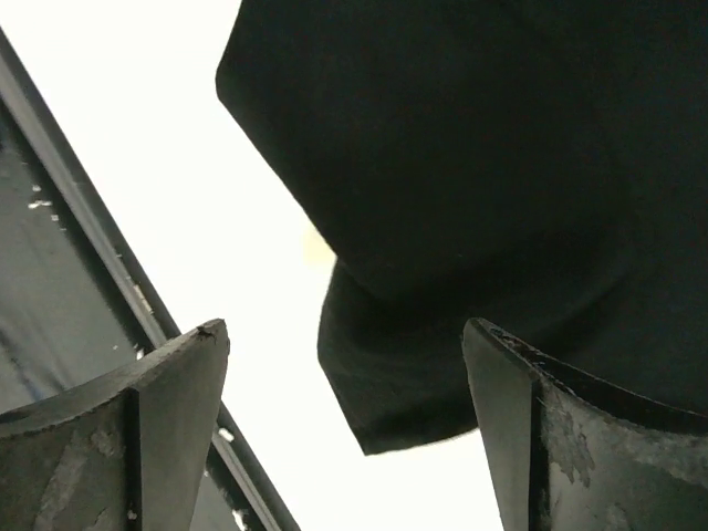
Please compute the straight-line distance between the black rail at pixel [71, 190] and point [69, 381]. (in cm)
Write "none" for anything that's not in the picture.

8.7 centimeters

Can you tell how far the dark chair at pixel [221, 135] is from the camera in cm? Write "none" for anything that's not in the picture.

none

